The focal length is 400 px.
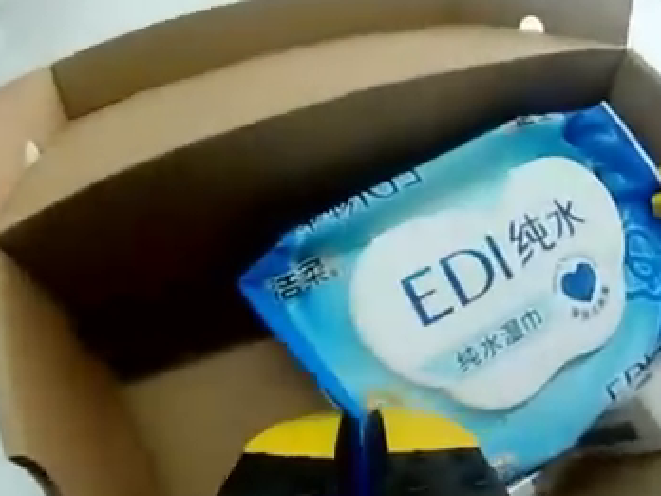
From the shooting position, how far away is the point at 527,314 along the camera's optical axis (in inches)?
4.78

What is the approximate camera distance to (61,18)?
31.0 cm

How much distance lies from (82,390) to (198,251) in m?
0.064

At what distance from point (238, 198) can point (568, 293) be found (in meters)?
0.117

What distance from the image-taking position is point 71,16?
1.017 ft

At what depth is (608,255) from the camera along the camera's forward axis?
0.127m

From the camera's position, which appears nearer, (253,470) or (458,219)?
(253,470)

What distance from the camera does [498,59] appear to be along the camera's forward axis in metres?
0.127

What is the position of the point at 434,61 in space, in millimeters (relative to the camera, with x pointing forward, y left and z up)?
(127, -36, 65)

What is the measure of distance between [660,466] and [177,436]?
17.7cm

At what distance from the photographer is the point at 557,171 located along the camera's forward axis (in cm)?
13.5

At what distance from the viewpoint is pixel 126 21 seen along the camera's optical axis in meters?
0.293

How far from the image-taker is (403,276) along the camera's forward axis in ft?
0.417

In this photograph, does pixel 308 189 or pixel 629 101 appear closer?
pixel 308 189

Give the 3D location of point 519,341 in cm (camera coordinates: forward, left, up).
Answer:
(11.9, -6.1, -3.1)

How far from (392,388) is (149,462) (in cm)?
9.9

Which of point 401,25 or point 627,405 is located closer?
point 627,405
